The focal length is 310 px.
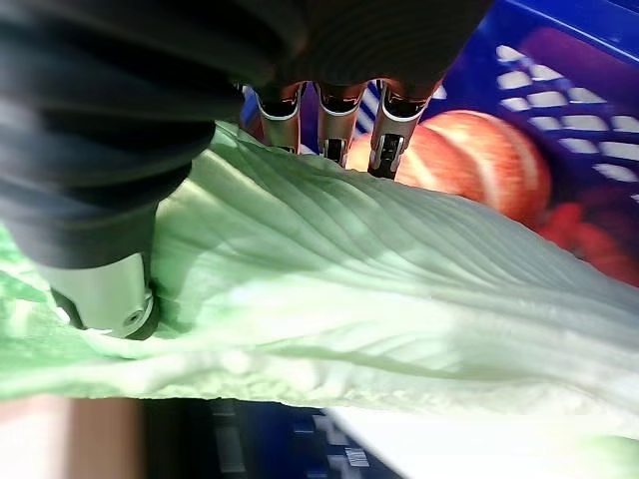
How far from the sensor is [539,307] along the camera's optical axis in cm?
10.5

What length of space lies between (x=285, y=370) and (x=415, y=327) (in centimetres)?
4.1

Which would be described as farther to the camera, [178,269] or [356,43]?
[178,269]

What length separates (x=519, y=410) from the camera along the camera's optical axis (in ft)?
0.357

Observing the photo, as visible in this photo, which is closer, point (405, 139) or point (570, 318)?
point (570, 318)

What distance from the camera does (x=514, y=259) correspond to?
117 millimetres

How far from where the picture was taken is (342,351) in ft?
0.310

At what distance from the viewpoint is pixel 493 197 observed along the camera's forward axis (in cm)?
21.7

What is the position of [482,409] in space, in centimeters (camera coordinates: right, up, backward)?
(5.9, -5.1, -10.5)

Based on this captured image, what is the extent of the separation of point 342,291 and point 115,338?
0.205ft

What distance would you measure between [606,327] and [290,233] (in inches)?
4.43

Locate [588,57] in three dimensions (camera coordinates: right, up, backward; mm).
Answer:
(145, 100, -159)

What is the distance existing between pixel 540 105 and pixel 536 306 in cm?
17.3

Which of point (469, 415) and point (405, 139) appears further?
point (405, 139)

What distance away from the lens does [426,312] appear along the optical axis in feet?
0.313

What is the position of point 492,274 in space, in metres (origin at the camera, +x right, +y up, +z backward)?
(0.064, -0.007, -0.108)

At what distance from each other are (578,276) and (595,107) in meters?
0.122

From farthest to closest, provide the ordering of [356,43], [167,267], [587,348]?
[587,348] → [167,267] → [356,43]

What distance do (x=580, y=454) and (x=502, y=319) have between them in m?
0.100

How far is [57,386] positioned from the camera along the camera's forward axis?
8.0 cm

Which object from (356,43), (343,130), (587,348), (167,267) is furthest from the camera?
(343,130)

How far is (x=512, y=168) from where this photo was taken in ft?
0.725

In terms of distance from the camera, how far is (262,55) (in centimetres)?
5.1
